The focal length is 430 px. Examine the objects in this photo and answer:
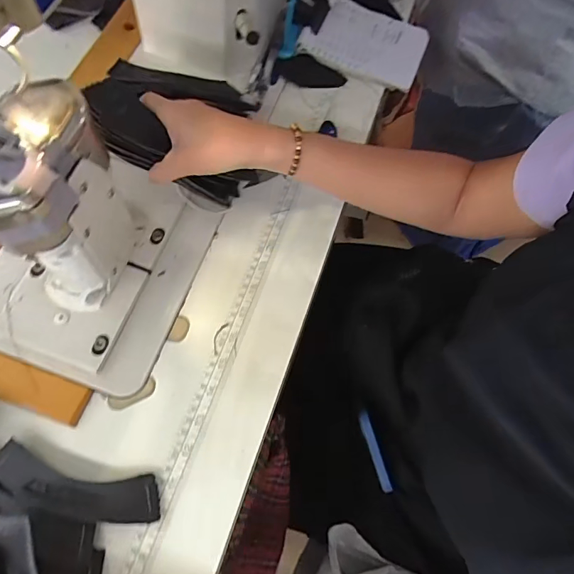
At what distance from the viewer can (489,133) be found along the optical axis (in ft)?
2.303

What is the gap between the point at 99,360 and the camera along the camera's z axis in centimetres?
37.0

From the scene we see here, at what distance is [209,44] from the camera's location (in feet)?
1.489

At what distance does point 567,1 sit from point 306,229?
1.648 feet

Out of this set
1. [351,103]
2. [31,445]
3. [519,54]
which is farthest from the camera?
[519,54]

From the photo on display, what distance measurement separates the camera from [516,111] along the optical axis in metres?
0.668

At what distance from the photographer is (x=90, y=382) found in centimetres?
37.1

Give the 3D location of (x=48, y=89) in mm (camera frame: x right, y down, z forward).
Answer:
(-145, -121, 252)

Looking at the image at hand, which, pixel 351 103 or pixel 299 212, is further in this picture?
pixel 351 103

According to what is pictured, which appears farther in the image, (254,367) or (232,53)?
(232,53)

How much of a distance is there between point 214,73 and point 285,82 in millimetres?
86

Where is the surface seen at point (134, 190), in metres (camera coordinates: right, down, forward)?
(-0.150, -0.095, 0.411)

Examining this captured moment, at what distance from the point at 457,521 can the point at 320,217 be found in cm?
27.7

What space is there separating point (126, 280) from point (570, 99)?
68.6cm

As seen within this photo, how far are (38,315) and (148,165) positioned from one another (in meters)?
0.165

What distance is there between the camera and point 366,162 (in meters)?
0.371

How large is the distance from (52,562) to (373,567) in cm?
35.0

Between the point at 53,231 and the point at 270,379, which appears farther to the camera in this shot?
the point at 270,379

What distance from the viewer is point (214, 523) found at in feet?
1.110

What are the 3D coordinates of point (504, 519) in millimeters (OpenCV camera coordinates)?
(120, 128, 243)

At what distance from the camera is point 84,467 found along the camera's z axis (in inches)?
13.80

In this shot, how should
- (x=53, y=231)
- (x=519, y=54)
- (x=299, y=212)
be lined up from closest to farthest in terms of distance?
(x=53, y=231) < (x=299, y=212) < (x=519, y=54)

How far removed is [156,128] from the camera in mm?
349
